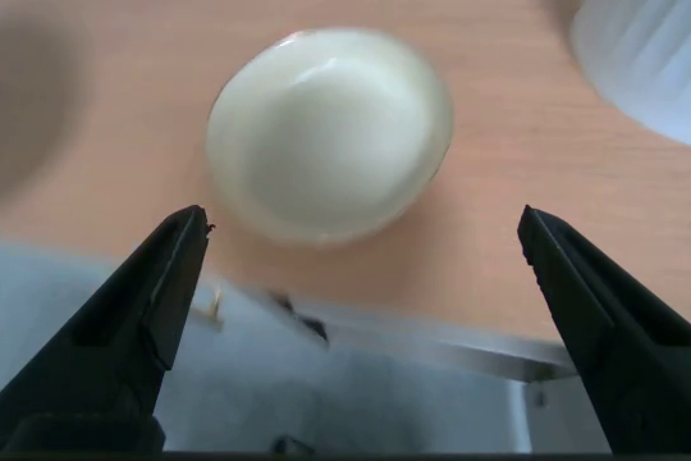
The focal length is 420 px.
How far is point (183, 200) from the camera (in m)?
0.28
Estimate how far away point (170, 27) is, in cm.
34.6
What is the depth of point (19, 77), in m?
0.38
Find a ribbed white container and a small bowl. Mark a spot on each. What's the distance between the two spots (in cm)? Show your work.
Ribbed white container: pixel (668, 64), depth ≈ 21.0 cm
Small bowl: pixel (330, 128), depth ≈ 28.1 cm
Difference across the image ≈ 17.3 cm
Depth difference = 28.1 - 21.0 = 7.1 cm
Straight-line distance = √(difference across the image² + depth difference²) = √(17.3² + 7.1²) = 18.7 cm
